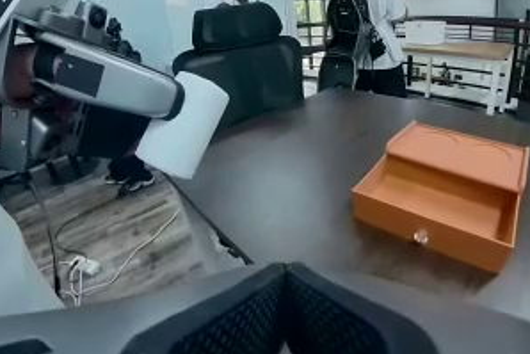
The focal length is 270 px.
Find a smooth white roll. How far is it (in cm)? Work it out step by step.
Pixel: (184, 127)
Edge pixels: (159, 172), (206, 79)
Size in the image = sqrt((206 - 159)^2 + (172 - 79)^2) = 104 px
Physical size ≈ 6.4 cm
Distance = focal length * physical size / size in the image = 270 * 6.4 / 104 = 16.6 cm
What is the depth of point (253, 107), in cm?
104.8
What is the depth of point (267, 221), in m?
0.472
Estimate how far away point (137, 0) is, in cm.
295.8
